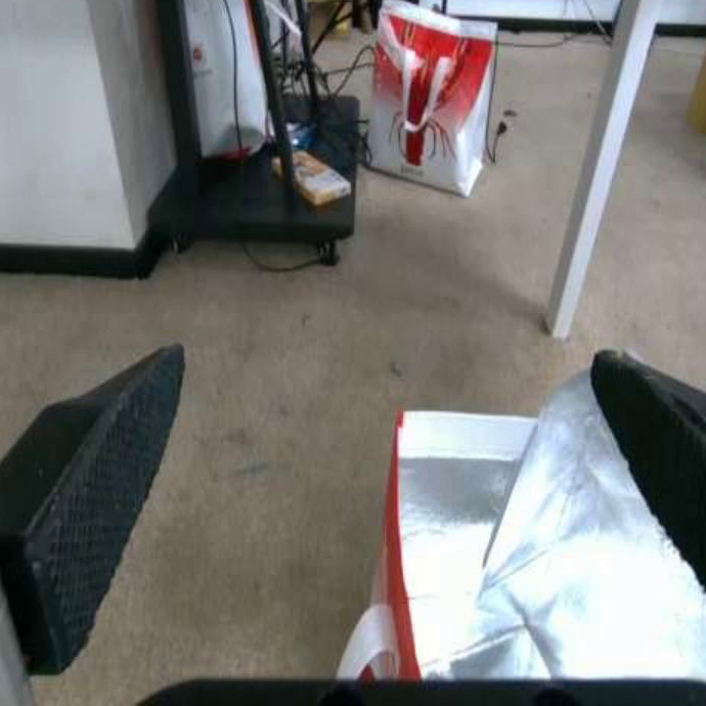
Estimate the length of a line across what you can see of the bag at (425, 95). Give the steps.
True span: about 28.2 cm
Endpoints: (374, 91), (488, 102)
Apparent span = sqrt((488 - 374)^2 + (102 - 91)^2) = 115 px
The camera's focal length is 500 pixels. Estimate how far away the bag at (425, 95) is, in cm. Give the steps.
Depth = focal length * true span / apparent span = 500 * 28.2 / 115 = 122.6 cm
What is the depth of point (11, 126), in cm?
84.7
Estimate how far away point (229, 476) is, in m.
0.67
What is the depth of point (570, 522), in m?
0.39
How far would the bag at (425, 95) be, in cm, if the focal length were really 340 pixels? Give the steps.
Depth = focal length * true span / apparent span = 340 * 28.2 / 115 = 83.4 cm
